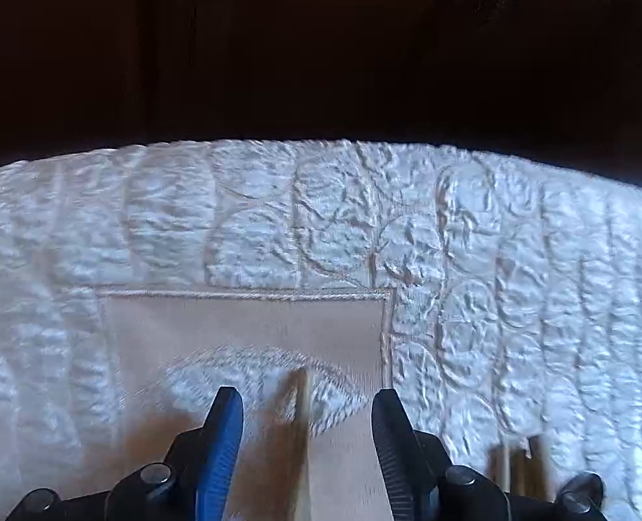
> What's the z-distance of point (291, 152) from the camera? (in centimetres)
Depth: 14.3 cm.
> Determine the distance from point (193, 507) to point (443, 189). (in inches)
They're about 5.3 in apart.
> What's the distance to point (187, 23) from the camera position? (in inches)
16.6 in from the camera.
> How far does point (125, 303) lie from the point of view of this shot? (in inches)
That's 4.8 in.
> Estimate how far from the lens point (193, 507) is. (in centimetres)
Approximately 6.6 cm.
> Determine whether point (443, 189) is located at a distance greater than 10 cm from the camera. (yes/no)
yes
